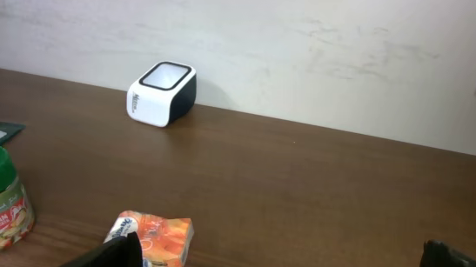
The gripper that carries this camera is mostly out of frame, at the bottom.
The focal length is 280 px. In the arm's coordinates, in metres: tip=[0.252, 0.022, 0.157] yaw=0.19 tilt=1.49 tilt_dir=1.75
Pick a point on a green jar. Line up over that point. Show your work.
Green jar: pixel (16, 216)
Going straight down, the gripper lands: below the image
Offset right in the image ≈ -0.231 m
Offset up in the image ≈ 0.134 m
Image right, in the arm's axes = (cos(yaw), sin(yaw)) = (cos(0.19), sin(0.19)) = (0.982, 0.189)
Image up, in the arm's axes = (-sin(yaw), cos(yaw)) = (-0.189, 0.982)
Move = offset right × image right + offset up × image up = -0.231 × (0.982, 0.189) + 0.134 × (-0.189, 0.982) = (-0.252, 0.088) m
Target = tip + move = (0.252, 0.022) + (-0.252, 0.088) = (0.000, 0.110) m
Distance to move = √((-0.252)² + 0.088²) = 0.267 m
Already lined up (within 0.02 m)? 0.267 ≥ 0.02, so no
